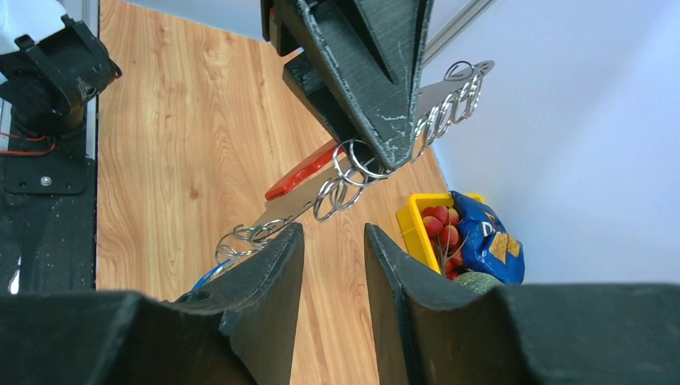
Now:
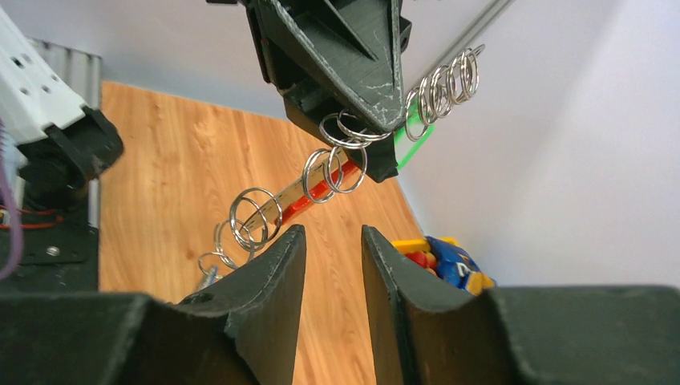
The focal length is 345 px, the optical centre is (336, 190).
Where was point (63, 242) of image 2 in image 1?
[57, 172]
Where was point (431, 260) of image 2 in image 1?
[454, 216]
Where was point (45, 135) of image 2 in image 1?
[18, 48]
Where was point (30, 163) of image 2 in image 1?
[7, 81]
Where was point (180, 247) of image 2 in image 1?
[184, 185]
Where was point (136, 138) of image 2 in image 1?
[139, 63]
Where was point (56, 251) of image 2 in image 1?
[50, 181]
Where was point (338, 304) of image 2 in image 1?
[350, 255]
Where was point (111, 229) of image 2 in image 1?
[109, 162]
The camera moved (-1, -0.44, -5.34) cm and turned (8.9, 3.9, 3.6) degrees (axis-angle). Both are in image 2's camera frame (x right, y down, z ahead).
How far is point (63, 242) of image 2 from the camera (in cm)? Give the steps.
Match in image 1: (57, 172)
Lens distortion: small
Without the rotation = (57, 172) rotated by (-8.9, -3.9, -3.6) degrees = (14, 246)
Shift in x = 14 - 63 = -49 px
Pixels from centre = 14 - 336 = -322 px
Depth = (focal length * move right - pixels from centre * move ahead) / shift = (345 * (-1) - (-322) * (-5.34)) / (-49) = (-345 - 1719.48) / (-49) = -2064.48 / (-49) = 42.1 cm
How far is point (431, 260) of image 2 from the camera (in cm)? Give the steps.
Match in image 1: (454, 216)
Lens distortion: small
Without the rotation = (454, 216) rotated by (-8.9, -3.9, -3.6) degrees = (434, 263)
Shift in x = 434 - 431 = 3 px, too small to triangulate
Estimated depth ~ 74.3 cm
